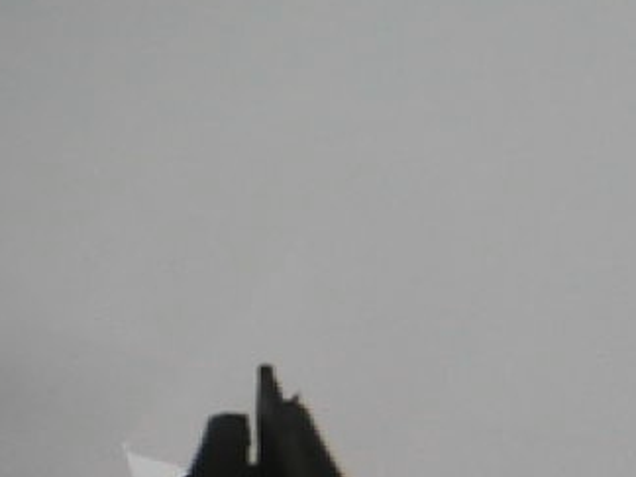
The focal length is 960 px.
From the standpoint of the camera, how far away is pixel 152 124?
1.950 ft

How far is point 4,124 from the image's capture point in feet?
2.113

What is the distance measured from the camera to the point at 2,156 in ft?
2.080

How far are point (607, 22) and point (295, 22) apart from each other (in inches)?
7.07

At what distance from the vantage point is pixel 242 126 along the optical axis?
56.6 cm

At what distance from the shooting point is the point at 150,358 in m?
0.526

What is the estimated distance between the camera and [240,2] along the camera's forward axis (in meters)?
0.605

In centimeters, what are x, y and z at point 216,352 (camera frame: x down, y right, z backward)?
(6.0, -5.4, -51.1)

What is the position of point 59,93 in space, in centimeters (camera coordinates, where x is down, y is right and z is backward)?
(-9.7, -17.3, -63.6)

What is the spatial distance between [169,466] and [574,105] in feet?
0.891

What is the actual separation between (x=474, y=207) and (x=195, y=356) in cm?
16.6

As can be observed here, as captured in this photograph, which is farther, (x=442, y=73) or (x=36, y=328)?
(x=36, y=328)

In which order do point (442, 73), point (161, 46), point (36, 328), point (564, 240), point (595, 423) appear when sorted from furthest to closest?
1. point (161, 46)
2. point (36, 328)
3. point (442, 73)
4. point (564, 240)
5. point (595, 423)

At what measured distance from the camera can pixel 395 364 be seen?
1.539 feet

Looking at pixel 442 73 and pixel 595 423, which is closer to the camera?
pixel 595 423

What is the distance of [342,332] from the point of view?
48.7 cm

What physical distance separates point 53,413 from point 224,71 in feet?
0.742

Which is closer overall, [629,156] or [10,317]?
[629,156]

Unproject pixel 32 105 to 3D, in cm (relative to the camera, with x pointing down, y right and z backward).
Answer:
(-9.0, -19.3, -64.1)

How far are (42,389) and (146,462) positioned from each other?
87 millimetres

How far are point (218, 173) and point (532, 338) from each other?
0.679 ft

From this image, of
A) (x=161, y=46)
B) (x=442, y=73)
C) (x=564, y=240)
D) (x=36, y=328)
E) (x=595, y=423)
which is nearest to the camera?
(x=595, y=423)

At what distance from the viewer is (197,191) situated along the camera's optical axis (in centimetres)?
56.0
